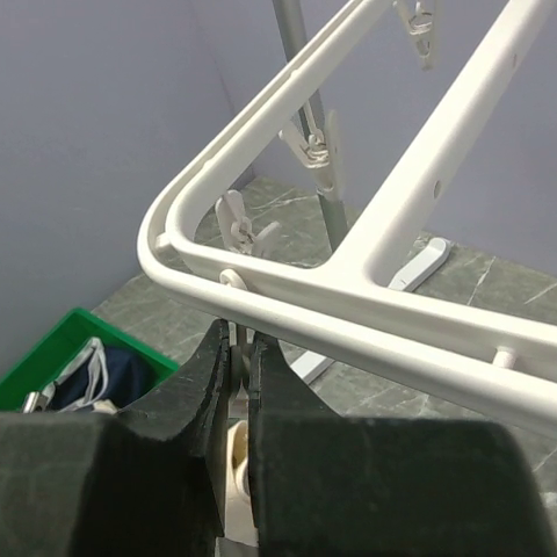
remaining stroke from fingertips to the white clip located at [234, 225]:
0.045 metres
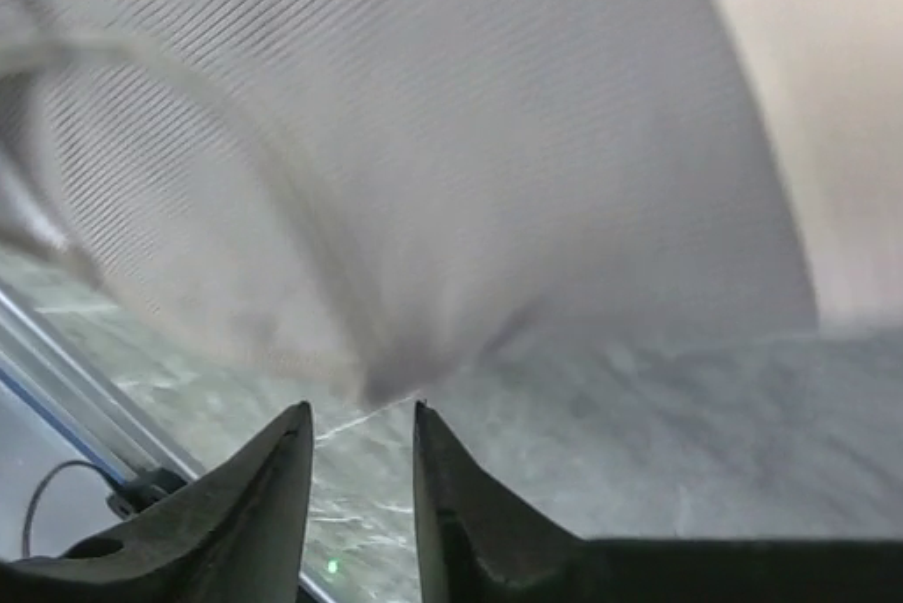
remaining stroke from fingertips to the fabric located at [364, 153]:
0.042 metres
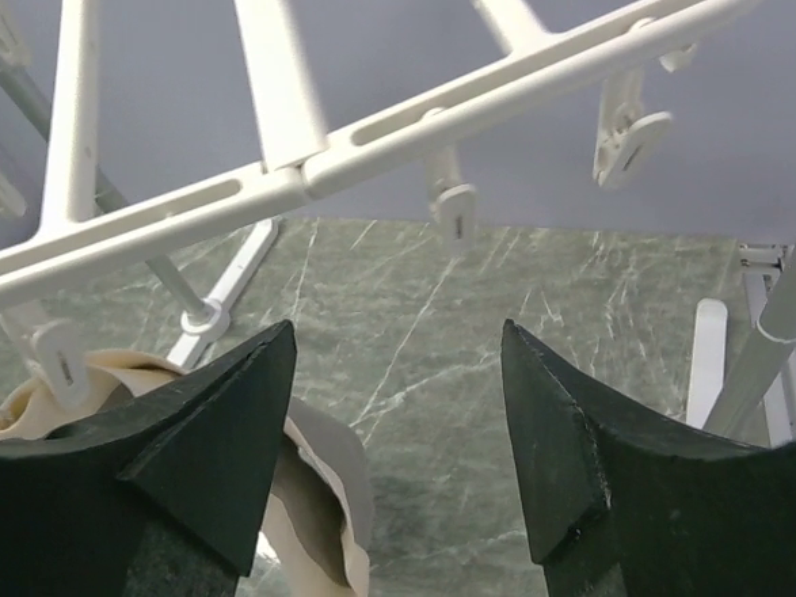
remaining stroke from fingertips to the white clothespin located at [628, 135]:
0.082 metres
